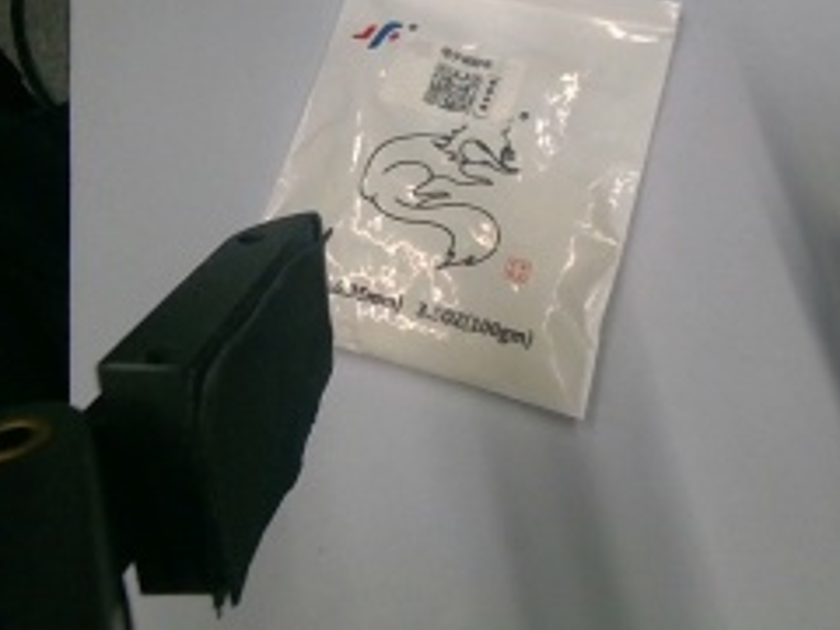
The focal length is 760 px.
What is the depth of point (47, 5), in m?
0.952
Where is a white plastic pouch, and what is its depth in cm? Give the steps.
Position in the image: (463, 162)
Edge pixels: (299, 131), (633, 211)
Span in the image = √((633 − 299)² + (211 − 131)²) = 343 px
Actual span ≈ 7.6 cm
Depth = focal length × actual span ÷ span in the image = 760 × 7.6 ÷ 343 = 16.8 cm
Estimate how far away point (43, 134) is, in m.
0.278
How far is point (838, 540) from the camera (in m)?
0.140
